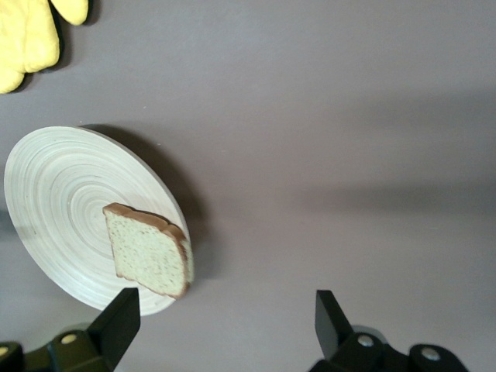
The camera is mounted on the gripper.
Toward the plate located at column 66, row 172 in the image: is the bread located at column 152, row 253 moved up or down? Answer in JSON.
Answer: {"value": "up"}
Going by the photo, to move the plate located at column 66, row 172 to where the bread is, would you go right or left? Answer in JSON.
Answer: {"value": "right"}
